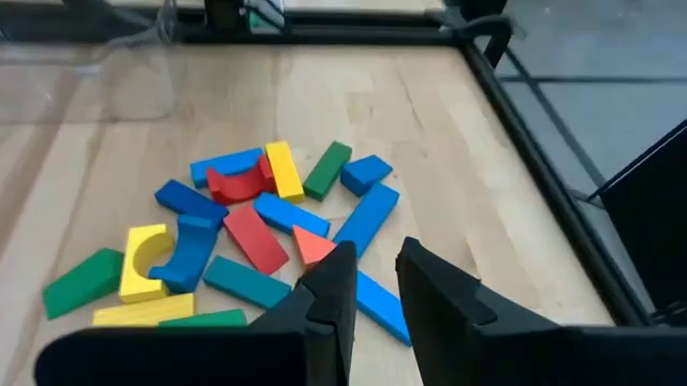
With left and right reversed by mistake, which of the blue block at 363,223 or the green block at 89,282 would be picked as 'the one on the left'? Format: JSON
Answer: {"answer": "the blue block"}
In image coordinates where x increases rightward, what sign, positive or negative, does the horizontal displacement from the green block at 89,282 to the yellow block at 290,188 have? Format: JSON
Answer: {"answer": "positive"}
